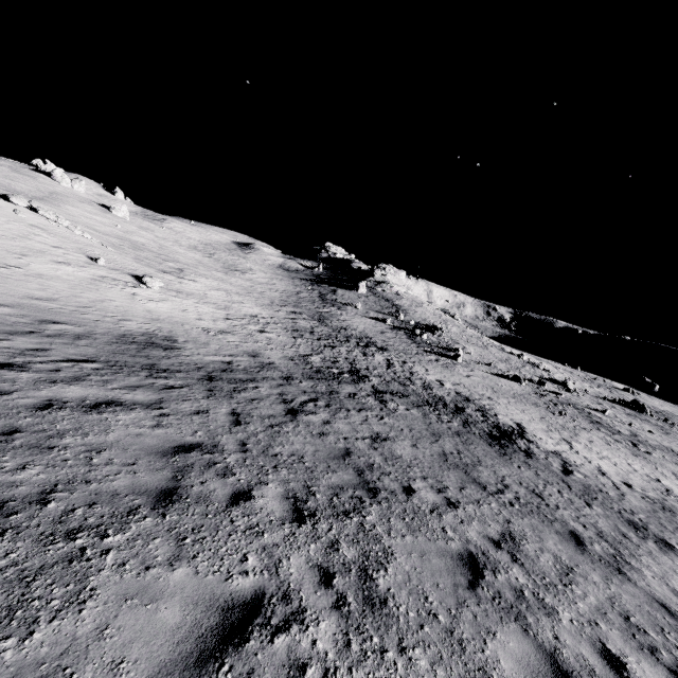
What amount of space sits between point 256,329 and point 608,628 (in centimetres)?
2532

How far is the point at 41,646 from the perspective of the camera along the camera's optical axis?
2793 mm

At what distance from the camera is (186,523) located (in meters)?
4.79

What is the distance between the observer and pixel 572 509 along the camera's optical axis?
397 inches

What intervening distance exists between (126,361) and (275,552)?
10031mm

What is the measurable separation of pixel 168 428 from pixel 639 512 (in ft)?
50.8

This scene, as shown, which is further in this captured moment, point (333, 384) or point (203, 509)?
point (333, 384)

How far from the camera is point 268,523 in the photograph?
211 inches

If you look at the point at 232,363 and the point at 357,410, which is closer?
the point at 357,410

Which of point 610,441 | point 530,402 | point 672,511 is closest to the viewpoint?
point 672,511

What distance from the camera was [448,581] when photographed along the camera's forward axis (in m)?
5.25

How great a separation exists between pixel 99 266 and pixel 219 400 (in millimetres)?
21005

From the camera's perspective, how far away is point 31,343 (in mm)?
10719

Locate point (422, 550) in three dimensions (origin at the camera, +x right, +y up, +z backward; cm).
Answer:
(144, -365, -586)

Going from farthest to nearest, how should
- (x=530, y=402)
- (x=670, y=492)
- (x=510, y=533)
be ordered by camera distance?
(x=530, y=402) > (x=670, y=492) > (x=510, y=533)

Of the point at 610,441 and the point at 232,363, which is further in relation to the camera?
the point at 610,441

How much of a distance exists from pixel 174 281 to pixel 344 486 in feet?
105

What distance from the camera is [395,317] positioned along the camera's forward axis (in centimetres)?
6694

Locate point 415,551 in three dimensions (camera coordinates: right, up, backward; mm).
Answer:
(1308, -3617, -5773)

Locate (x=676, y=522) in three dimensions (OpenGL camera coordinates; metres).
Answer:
(11.93, -6.50, -11.98)

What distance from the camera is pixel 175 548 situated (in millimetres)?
4270

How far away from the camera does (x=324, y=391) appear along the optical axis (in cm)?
1609

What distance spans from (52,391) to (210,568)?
660cm
